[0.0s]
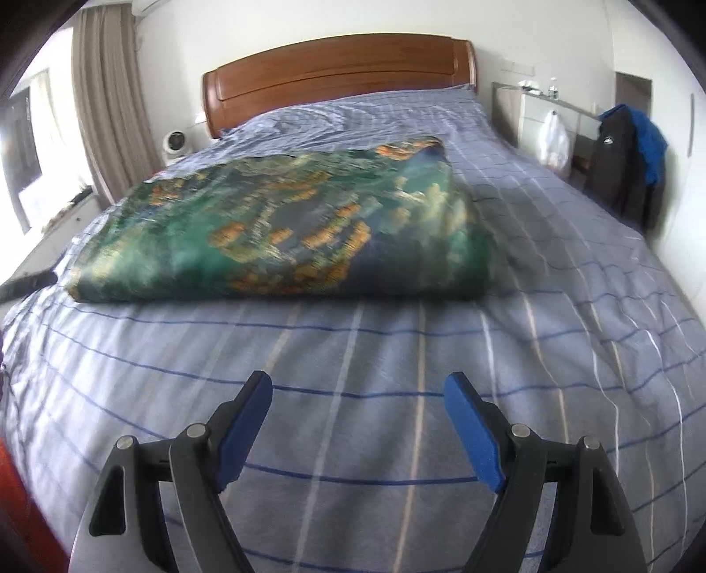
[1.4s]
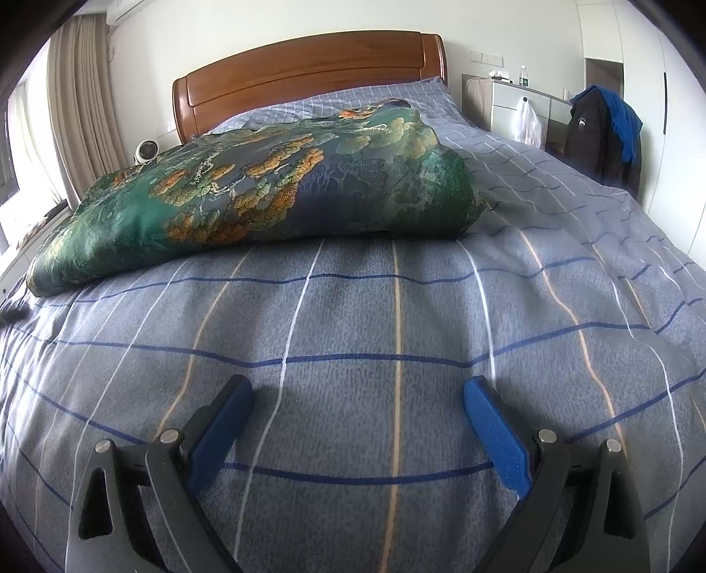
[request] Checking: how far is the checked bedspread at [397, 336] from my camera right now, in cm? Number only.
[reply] 11.1
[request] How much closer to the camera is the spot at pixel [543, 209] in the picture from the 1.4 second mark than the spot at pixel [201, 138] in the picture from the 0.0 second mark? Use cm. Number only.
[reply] 142.9
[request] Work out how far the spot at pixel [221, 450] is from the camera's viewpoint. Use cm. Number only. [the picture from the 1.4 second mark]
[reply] 6.9
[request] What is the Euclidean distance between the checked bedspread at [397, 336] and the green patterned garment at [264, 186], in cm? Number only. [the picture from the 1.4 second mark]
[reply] 11.1
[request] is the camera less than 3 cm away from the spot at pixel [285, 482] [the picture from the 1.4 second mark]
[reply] No
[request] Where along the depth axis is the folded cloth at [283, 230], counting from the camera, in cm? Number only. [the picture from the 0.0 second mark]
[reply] 19.6
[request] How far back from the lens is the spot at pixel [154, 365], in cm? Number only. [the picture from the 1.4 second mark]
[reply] 10.2
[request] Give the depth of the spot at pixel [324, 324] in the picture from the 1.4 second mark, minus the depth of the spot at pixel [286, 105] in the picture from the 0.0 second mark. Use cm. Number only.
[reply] -124.5
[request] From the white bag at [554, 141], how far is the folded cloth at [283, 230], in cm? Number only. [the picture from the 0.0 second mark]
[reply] 166.2
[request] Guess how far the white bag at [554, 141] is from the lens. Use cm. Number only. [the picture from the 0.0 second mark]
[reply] 101.3
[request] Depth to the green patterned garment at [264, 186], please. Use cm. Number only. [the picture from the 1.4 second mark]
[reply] 14.1
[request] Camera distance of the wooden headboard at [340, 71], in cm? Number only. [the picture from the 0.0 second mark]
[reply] 121.1
